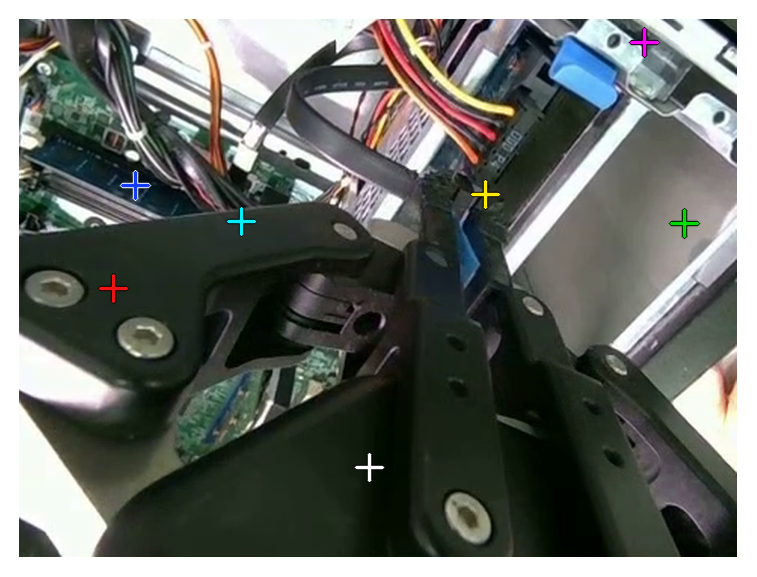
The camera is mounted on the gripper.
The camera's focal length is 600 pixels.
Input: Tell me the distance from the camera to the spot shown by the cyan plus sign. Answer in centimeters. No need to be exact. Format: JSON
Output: {"value_cm": 10}
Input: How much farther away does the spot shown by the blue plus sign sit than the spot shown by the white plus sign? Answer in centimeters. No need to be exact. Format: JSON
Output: {"value_cm": 22}
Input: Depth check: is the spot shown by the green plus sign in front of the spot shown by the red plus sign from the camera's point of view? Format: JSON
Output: {"value": false}
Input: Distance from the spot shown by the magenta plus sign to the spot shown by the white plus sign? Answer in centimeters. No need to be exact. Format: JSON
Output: {"value_cm": 12}
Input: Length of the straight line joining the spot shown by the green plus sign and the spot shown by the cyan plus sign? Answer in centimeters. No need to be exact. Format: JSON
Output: {"value_cm": 16}
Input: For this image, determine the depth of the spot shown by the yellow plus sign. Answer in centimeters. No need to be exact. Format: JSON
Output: {"value_cm": 17}
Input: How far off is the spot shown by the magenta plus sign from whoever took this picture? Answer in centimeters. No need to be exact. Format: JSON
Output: {"value_cm": 14}
